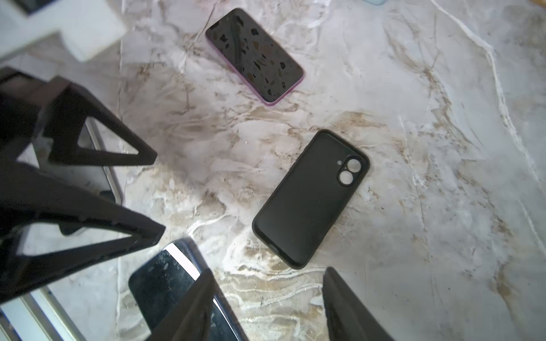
Query: From the camera's view, the purple-rimmed phone seen at (254, 56) is not on which side of the blue-rimmed phone seen at (165, 277): right or left?
Result: Left
Query: Suppose the blue-rimmed phone seen at (165, 277) slid a tiny bit left within the picture. Would its on-screen distance from the purple-rimmed phone seen at (254, 56) grow?
Result: Yes
